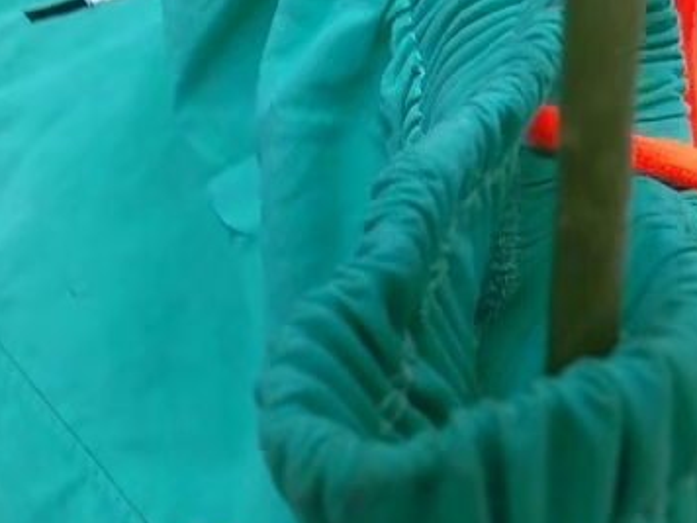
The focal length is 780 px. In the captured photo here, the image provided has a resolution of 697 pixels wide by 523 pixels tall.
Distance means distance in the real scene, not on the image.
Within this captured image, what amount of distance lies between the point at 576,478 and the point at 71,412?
5.09 inches

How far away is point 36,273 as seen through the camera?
169 mm

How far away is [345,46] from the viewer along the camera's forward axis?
0.359 feet

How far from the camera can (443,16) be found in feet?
0.332

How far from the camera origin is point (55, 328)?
6.45 inches

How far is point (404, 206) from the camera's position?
0.063 metres

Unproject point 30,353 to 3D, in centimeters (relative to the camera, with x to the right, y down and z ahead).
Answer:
(-6.6, 1.9, 16.3)

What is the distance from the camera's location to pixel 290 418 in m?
0.057

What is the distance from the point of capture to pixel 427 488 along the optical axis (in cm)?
5.0

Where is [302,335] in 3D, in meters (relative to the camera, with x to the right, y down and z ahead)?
(-0.003, 0.006, 0.059)

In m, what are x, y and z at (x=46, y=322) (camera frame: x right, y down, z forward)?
(-0.063, 0.013, 0.165)

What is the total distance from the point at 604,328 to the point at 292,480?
26 mm

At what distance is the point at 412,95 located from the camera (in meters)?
0.104

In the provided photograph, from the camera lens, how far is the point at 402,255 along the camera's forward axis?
6.0 cm
